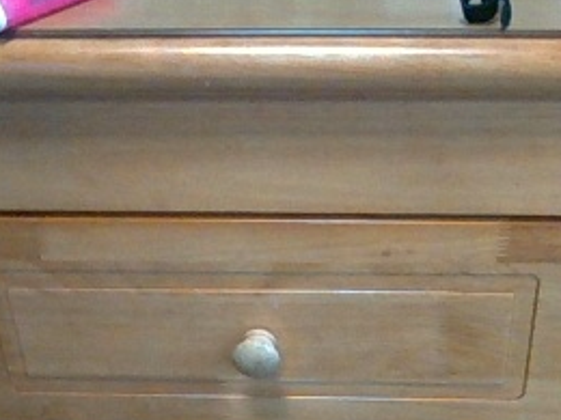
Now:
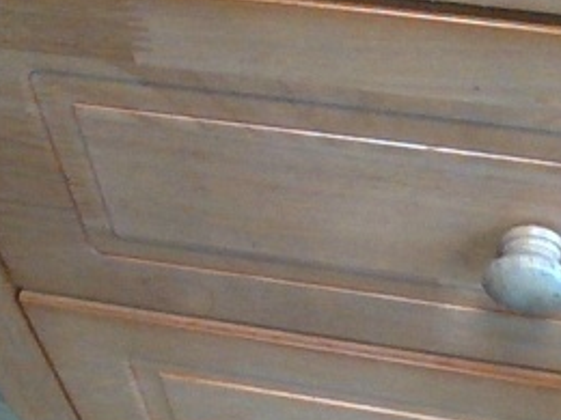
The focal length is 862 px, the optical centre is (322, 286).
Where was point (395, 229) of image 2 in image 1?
[186, 344]
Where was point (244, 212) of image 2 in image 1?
[103, 345]
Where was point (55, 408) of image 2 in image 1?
out of view
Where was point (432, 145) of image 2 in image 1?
[195, 288]
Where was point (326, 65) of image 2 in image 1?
[136, 250]
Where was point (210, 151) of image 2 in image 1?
[81, 307]
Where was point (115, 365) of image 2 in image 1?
out of view
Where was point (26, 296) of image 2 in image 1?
out of view
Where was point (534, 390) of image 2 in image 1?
out of view
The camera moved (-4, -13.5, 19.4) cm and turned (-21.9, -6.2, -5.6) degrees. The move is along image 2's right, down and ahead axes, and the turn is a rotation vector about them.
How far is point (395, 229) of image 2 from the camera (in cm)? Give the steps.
Match in image 1: (186, 344)
Lens distortion: small
With the camera's turn undone = (186, 344) rotated by (21.9, 6.2, 5.6) degrees = (288, -3)
Shift in y = -3 - 229 = -232 px
Pixels from centre = -3 - 286 = -289 px
Depth = (focal length * move down - pixels from centre * move ahead) / shift = (862 * (-13.5) - (-289) * 19.4) / (-232) = (-11637 - (-5606.6)) / (-232) = -6030.4 / (-232) = 26.0 cm
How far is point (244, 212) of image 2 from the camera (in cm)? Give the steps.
Match in image 1: (103, 345)
Lens distortion: small
With the camera's turn undone = (103, 345) rotated by (21.9, 6.2, 5.6) degrees = (204, -10)
Shift in y = -10 - 212 = -222 px
Pixels from centre = -10 - 286 = -296 px
Depth = (focal length * move down - pixels from centre * move ahead) / shift = (862 * (-13.5) - (-296) * 19.4) / (-222) = (-11637 - (-5742.4)) / (-222) = -5894.6 / (-222) = 26.6 cm
